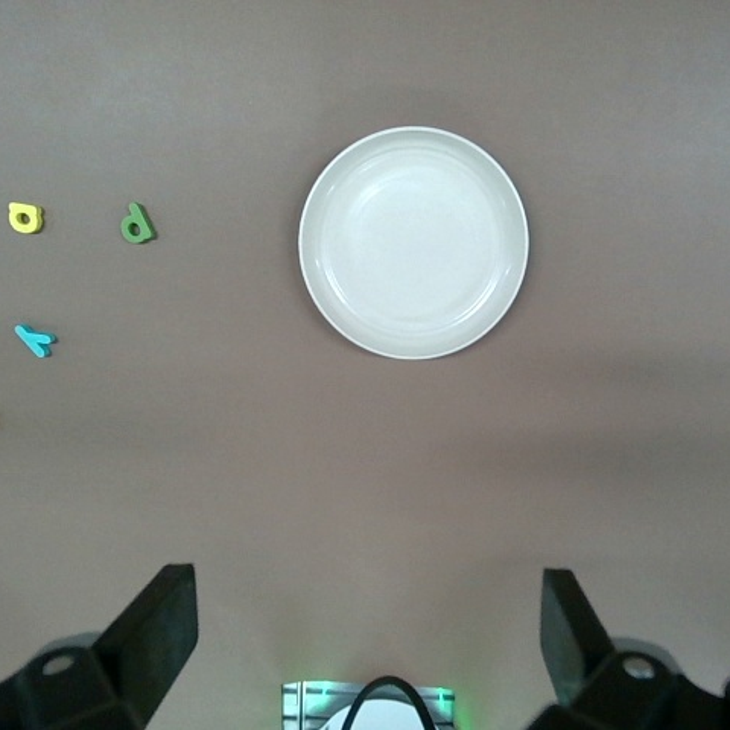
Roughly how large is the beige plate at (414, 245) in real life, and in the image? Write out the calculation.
Real size ≈ 19.9 cm
Edge pixels: (412, 126), (412, 359)
Apparent size = 359 - 126 = 233 px
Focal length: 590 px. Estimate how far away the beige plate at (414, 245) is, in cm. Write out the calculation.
Depth = focal length × real size / apparent size = 590 × 19.9 / 233 = 50.4 cm
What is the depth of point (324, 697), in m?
0.67
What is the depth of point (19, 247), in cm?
52.9
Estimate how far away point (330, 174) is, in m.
0.49
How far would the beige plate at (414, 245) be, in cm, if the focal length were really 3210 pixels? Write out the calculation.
Depth = focal length × real size / apparent size = 3210 × 19.9 / 233 = 274.2 cm
